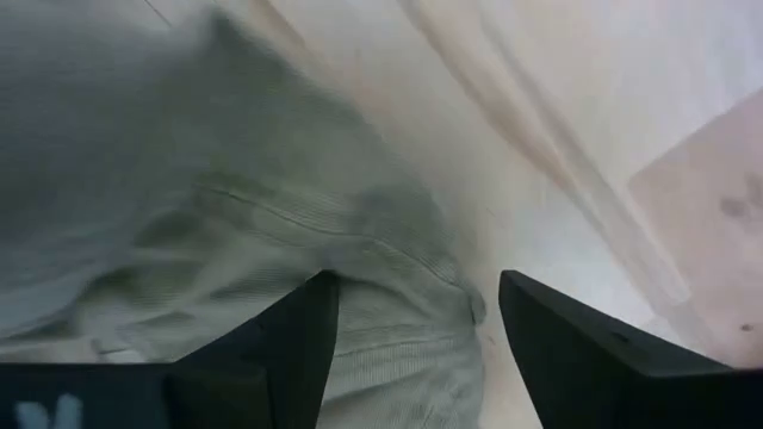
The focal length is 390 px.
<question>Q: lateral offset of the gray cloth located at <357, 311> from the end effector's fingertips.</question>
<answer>Left by 19 millimetres</answer>
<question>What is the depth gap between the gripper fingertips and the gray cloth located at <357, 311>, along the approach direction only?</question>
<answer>Approx. 8 millimetres</answer>
